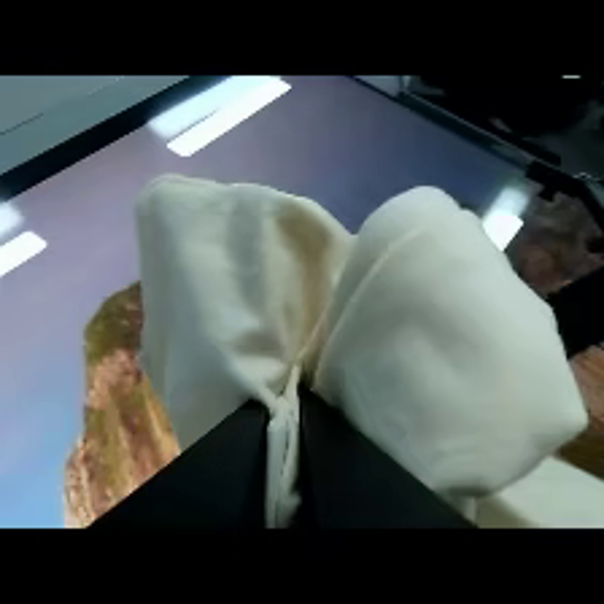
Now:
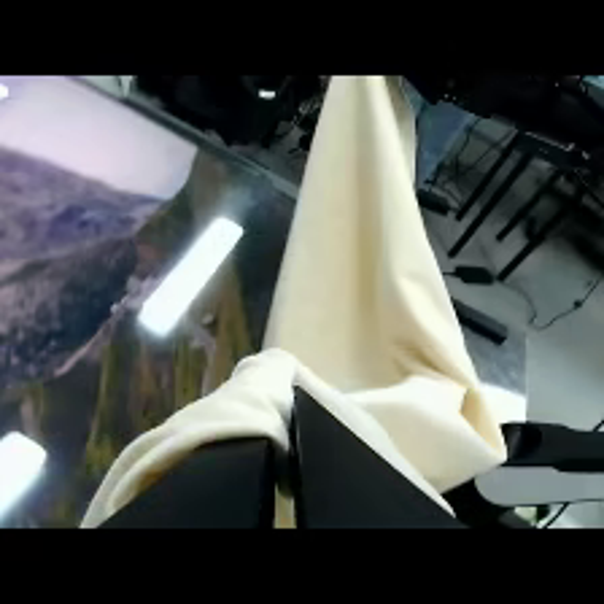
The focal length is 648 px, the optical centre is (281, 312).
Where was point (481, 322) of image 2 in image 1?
out of view
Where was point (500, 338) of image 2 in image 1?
out of view
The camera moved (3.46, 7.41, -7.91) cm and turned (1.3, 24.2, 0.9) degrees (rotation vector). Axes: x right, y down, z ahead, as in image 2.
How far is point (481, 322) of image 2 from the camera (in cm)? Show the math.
Match in image 1: out of view, so can't triangulate
Depth by eye ≈ 119.6 cm
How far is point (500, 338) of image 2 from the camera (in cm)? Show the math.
Match in image 1: out of view, so can't triangulate
Depth by eye ≈ 119.6 cm
